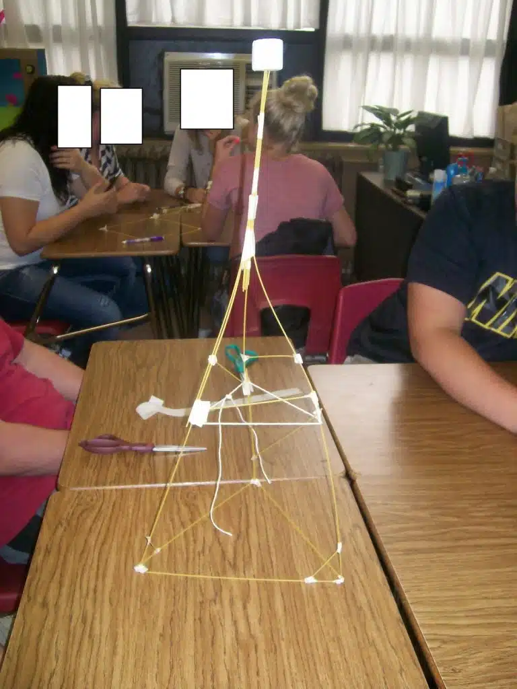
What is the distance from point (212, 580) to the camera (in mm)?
696

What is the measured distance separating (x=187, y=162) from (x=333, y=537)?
2.93 meters

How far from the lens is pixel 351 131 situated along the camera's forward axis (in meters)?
3.99

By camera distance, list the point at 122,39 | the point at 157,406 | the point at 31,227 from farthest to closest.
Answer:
the point at 122,39, the point at 31,227, the point at 157,406

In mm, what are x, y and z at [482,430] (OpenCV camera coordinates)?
(386, 149, 1007)

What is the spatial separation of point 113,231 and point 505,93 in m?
2.94

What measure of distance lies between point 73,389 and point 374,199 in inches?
105

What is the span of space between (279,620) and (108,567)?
220 millimetres

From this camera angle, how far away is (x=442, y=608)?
25.8 inches

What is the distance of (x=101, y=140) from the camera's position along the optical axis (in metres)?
2.63

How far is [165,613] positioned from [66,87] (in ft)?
7.08

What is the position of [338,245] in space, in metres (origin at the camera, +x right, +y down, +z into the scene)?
(0.34, -0.41, 2.45)

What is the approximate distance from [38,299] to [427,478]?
175 centimetres

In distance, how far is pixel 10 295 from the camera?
7.31 feet

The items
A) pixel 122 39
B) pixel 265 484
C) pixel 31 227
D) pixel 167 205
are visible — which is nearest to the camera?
pixel 265 484

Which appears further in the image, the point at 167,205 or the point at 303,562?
the point at 167,205

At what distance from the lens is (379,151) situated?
3.93m

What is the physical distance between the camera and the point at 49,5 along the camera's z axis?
11.7ft

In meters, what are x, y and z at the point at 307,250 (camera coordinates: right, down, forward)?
(0.18, -0.34, 2.09)

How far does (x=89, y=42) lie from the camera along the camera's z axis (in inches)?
145

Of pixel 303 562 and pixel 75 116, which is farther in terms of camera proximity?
pixel 75 116

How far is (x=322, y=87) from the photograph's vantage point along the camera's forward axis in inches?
155

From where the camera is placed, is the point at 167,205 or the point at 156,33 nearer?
the point at 167,205
